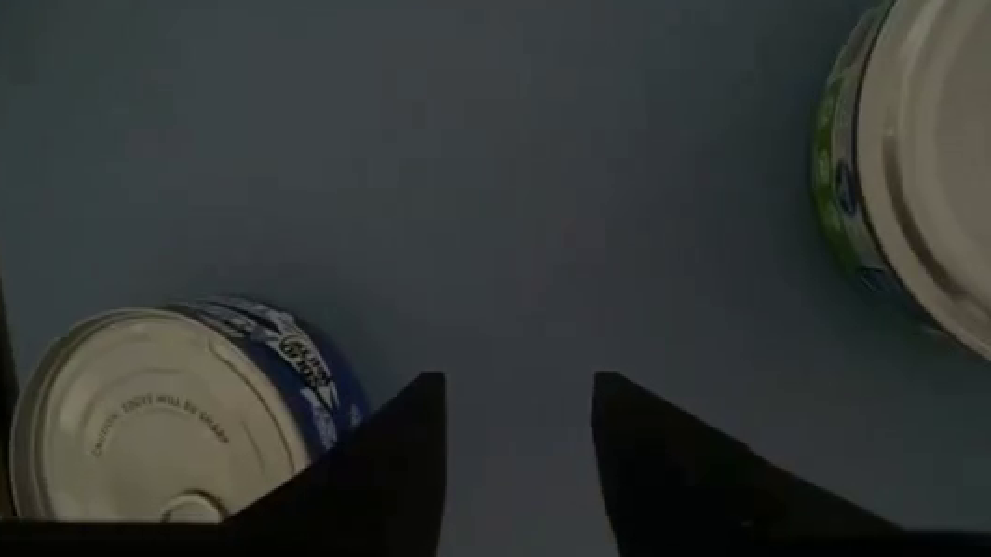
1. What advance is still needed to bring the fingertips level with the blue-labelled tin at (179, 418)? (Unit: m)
0.021 metres along the approach axis.
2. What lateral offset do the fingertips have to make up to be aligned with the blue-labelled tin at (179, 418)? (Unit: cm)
Probably 7.4 centimetres left.
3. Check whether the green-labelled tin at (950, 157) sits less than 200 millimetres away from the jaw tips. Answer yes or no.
yes
